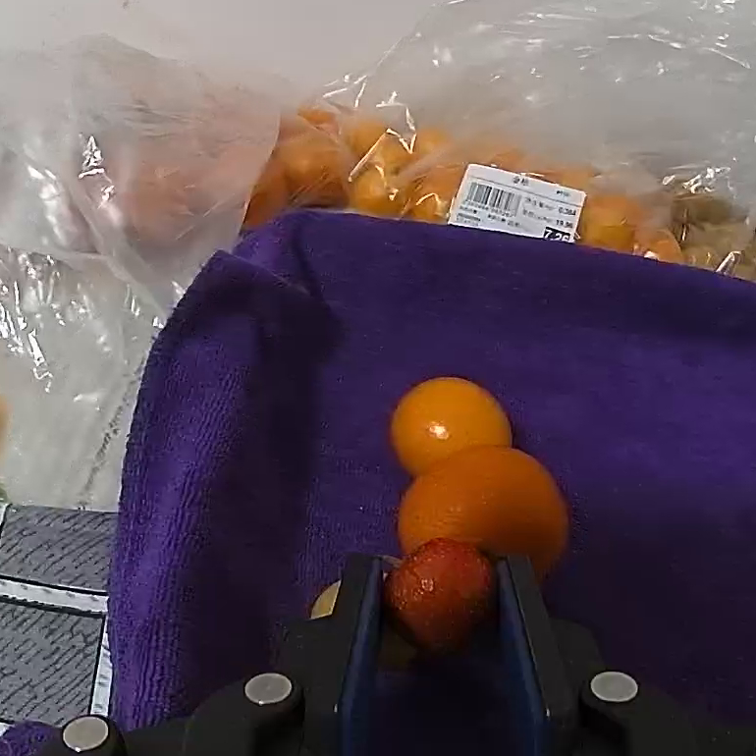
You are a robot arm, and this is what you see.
The estimated width of the red strawberry is 2.1 centimeters.
From the camera's viewpoint, the farther of the red strawberry and the purple towel is the purple towel.
